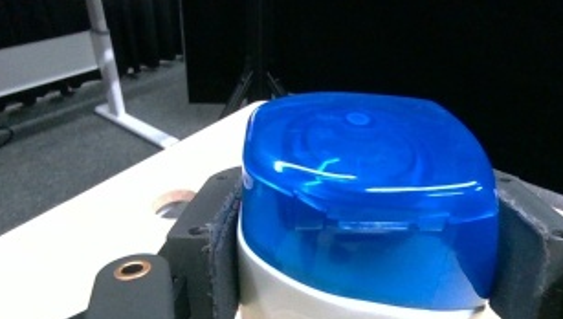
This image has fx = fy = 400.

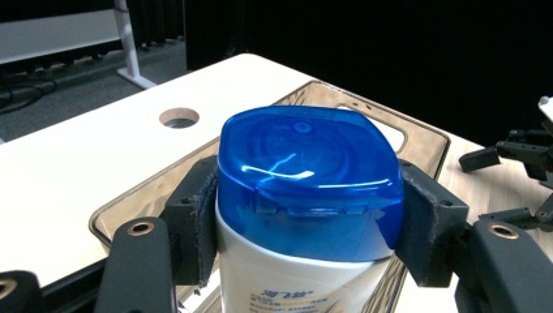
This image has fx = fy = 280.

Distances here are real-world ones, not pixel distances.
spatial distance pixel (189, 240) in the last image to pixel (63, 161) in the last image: 0.3 metres
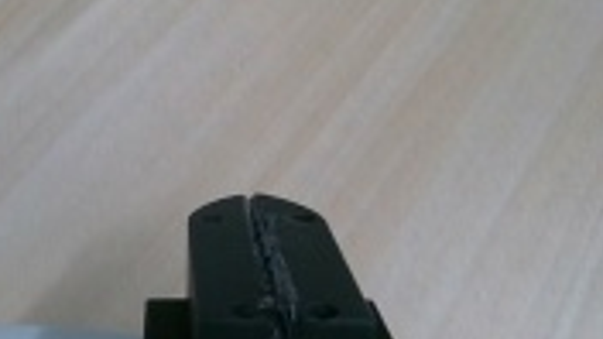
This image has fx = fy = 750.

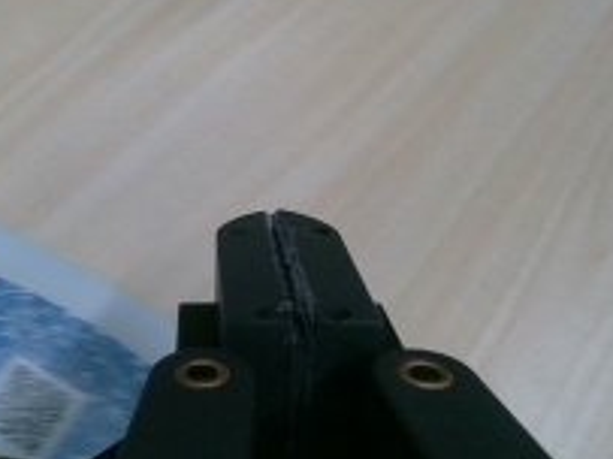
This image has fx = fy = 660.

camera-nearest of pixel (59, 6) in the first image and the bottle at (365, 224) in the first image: the bottle at (365, 224) in the first image
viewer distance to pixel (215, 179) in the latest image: 0.2 metres
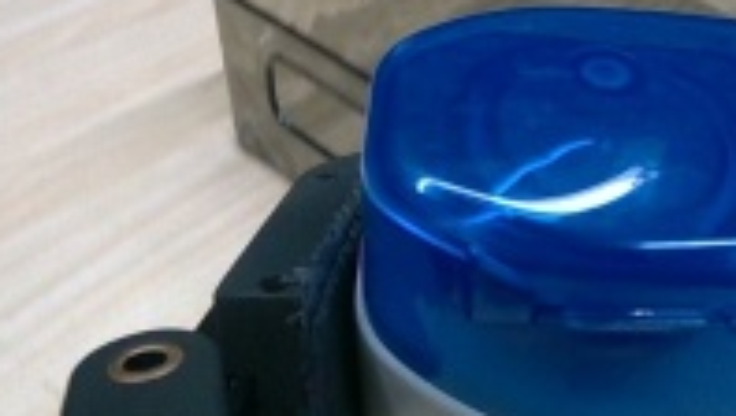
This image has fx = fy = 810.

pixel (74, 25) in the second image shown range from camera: 1.3 metres
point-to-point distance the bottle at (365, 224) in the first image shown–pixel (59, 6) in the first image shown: 2.1 metres
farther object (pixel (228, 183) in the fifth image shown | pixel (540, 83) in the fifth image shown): pixel (228, 183) in the fifth image shown
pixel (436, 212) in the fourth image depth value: 0.2 metres
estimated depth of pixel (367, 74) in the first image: 1.2 metres
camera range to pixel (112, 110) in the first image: 1.8 metres
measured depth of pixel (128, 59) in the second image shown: 1.6 metres
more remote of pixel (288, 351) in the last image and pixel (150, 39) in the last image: pixel (150, 39) in the last image
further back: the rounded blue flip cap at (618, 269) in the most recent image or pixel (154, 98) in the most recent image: pixel (154, 98) in the most recent image
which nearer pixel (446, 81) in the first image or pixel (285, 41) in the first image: pixel (446, 81) in the first image
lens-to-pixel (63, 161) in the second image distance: 0.3 metres
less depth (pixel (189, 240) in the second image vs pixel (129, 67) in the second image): pixel (189, 240) in the second image
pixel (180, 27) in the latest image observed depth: 0.4 metres
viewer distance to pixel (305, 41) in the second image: 1.0 metres
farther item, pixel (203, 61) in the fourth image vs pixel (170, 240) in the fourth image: pixel (203, 61) in the fourth image
